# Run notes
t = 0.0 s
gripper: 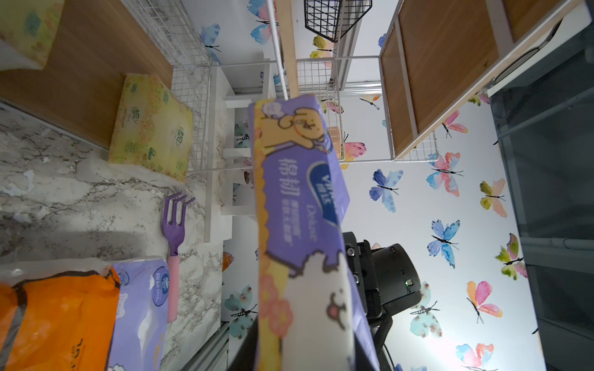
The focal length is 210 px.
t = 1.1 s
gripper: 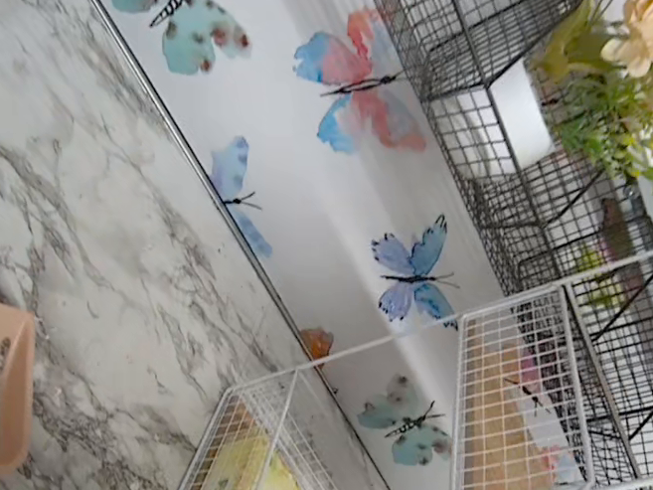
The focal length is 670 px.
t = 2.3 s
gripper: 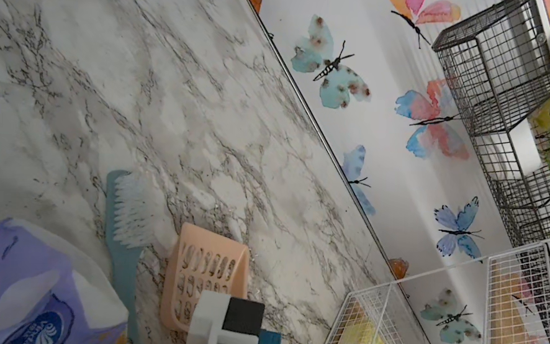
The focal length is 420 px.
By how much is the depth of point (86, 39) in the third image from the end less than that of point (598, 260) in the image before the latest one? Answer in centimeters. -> 43.2cm
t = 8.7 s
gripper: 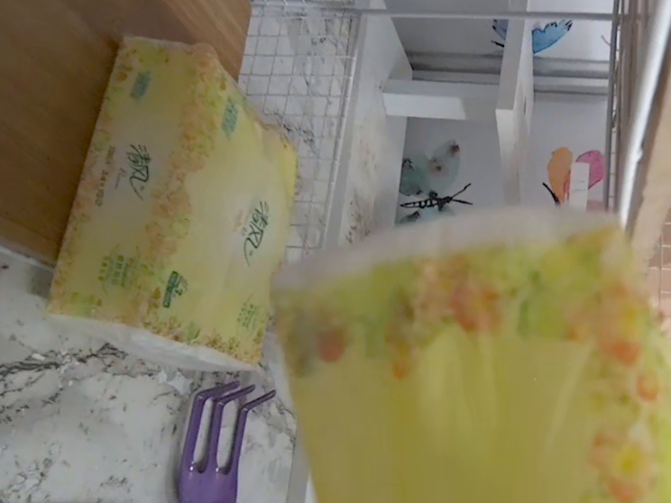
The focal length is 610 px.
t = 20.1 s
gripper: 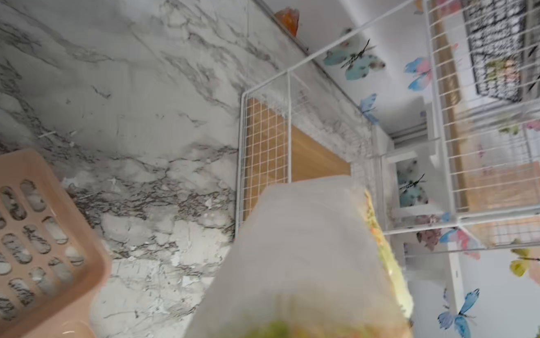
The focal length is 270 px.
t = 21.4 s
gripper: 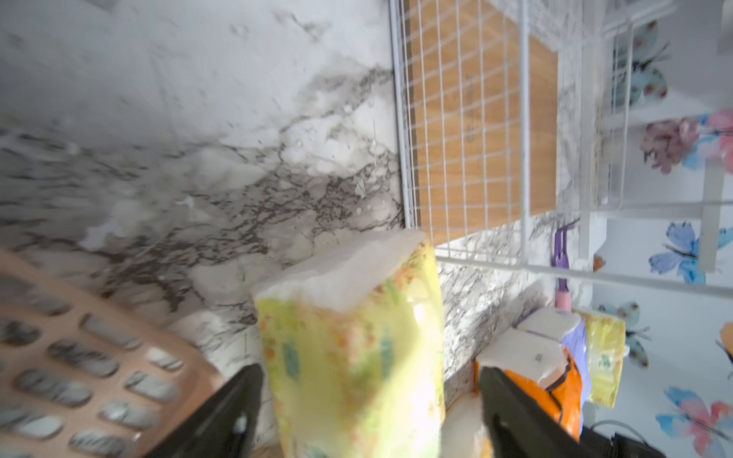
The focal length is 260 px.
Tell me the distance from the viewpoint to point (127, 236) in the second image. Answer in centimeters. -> 57.0cm
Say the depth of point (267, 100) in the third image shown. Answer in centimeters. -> 65.7cm
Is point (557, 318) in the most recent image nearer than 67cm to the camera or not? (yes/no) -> yes
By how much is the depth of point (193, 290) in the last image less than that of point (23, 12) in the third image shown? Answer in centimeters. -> 32.3cm
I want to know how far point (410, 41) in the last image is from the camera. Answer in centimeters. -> 16.5cm
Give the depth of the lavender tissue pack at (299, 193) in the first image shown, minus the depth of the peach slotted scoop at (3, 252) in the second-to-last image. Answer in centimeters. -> -12.7cm
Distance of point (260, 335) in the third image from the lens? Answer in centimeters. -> 30.6cm
